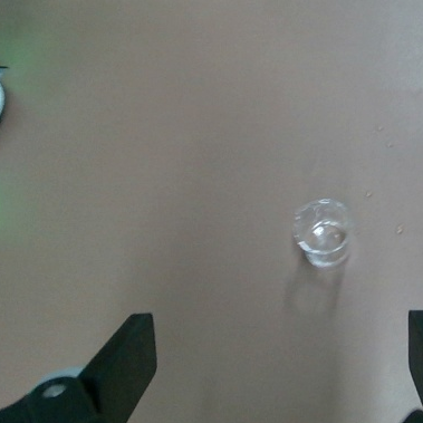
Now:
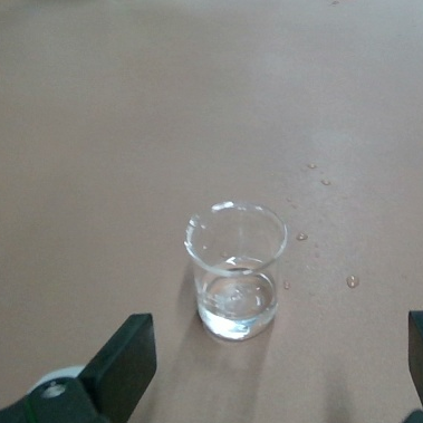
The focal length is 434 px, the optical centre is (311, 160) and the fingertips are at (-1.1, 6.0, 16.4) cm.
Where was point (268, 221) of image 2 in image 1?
[342, 213]
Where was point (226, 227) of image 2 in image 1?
[314, 215]
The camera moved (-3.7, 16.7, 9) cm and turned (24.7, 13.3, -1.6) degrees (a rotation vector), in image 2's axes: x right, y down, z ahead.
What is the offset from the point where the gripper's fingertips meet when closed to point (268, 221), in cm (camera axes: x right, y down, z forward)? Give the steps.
Match in image 1: (342, 213)
Lens distortion: small
With the camera's turn undone = (342, 213) rotated by (-24.7, -13.3, 1.6) degrees = (231, 430)
Shift in y = 430 - 221 = 209 px
Pixels from centre = 430 - 160 = 270 px
Depth = (focal length * move down - pixels from centre * move ahead) / shift = (434 * 16.7 - 270 * 9) / 209 = (7247.8 - 2430) / 209 = 4817.8 / 209 = 23.1 cm
Right of the camera = (x - centre x) * depth / focal length = (268 - 311) * 23.1 / 434 = -2.3 cm
Down from the camera = (y - centre y) * depth / focal length = (221 - 160) * 23.1 / 434 = 3.2 cm
From the fingertips = (right, down, depth) - fingertips = (-2.3, 3.2, 23.1) - (-1.1, 6.0, 16.4) = (-1.2, -2.8, 6.7) cm
Would closing now pinch that exact spot? no
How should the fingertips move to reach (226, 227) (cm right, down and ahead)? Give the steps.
Match in image 1: (314, 215)
Lens distortion: small
With the camera's turn undone = (314, 215) rotated by (-24.7, -13.3, 1.6) degrees = (196, 435)
Shift in y = 435 - 227 = 208 px
Pixels from centre = 435 - 160 = 275 px
Depth = (focal length * move down - pixels from centre * move ahead) / shift = (434 * 16.7 - 275 * 9) / 208 = (7247.8 - 2475) / 208 = 4772.8 / 208 = 22.9 cm
Right of the camera = (x - centre x) * depth / focal length = (226 - 311) * 22.9 / 434 = -4.5 cm
Down from the camera = (y - centre y) * depth / focal length = (227 - 160) * 22.9 / 434 = 3.5 cm
From the fingertips = (right, down, depth) - fingertips = (-4.5, 3.5, 22.9) - (-1.1, 6.0, 16.4) = (-3.4, -2.5, 6.5) cm
Would closing now pinch that exact spot? no
